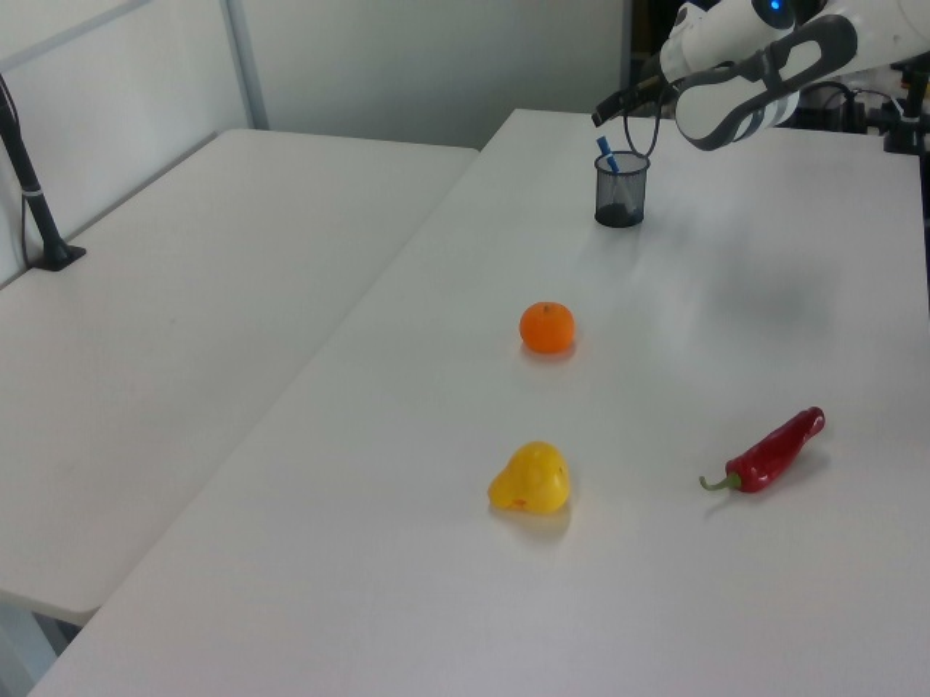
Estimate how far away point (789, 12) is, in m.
1.132
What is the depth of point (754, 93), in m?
1.070
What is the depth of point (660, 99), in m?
1.308
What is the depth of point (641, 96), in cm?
132.4
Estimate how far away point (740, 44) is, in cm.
114.8
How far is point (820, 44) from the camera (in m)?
0.996
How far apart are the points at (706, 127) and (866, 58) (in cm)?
20.1
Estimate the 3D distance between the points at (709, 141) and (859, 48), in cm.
21.2
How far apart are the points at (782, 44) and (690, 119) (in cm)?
14.7
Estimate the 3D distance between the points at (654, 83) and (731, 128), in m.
0.214
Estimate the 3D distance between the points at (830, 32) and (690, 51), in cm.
25.0
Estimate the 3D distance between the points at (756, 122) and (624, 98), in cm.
23.8
